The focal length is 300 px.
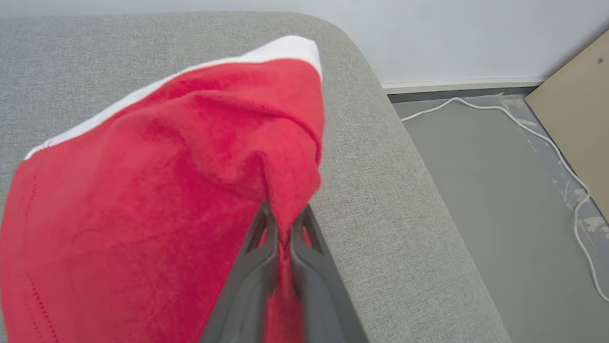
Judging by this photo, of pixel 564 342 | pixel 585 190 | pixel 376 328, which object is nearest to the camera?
pixel 376 328

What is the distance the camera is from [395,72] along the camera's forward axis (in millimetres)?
692

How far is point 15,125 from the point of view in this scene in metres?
0.189

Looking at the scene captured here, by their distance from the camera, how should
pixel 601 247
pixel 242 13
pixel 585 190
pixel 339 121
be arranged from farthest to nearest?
pixel 585 190
pixel 601 247
pixel 242 13
pixel 339 121

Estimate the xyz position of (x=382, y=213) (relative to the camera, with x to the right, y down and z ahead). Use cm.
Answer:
(6.2, 3.4, 24.2)

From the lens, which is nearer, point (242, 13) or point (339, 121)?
point (339, 121)

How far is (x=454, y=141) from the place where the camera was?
803mm

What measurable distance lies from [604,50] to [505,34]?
30.5 centimetres

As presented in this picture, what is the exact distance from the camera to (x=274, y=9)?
0.457 meters

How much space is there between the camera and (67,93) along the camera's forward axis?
213 mm

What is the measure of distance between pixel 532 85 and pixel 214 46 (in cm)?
100.7

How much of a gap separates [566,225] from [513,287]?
0.257m

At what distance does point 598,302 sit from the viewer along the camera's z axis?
2.111 ft

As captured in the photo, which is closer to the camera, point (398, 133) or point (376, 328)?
point (376, 328)

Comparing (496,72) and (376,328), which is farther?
(496,72)

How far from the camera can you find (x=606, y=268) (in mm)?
685

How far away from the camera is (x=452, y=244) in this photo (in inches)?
9.78

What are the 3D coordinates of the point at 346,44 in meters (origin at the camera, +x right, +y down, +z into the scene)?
(0.049, -0.149, 0.355)

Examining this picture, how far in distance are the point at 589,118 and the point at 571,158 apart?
0.372ft

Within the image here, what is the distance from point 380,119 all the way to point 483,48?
58.0cm

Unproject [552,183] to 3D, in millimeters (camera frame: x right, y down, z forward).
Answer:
(644, 30, 783)

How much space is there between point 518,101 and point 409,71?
46.4 cm

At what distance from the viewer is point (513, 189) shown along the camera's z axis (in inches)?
29.67
